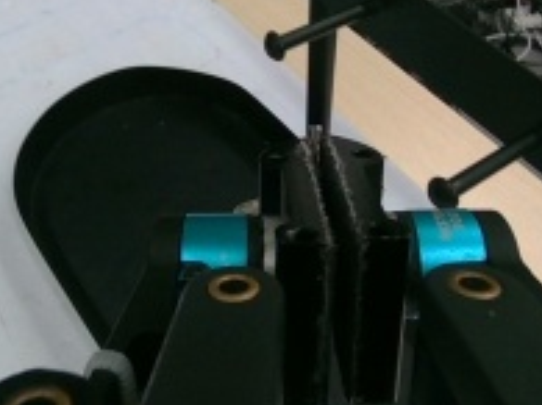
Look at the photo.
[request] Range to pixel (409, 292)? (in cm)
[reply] 8.2
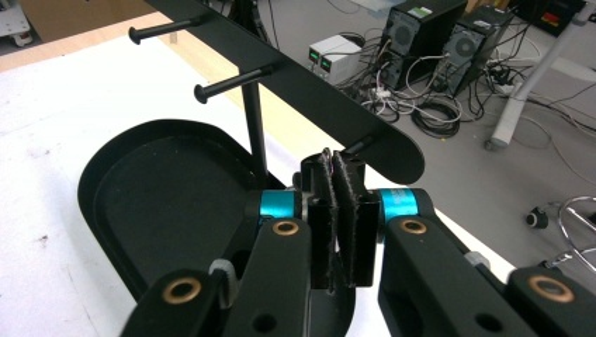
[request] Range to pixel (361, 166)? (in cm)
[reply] 10.1
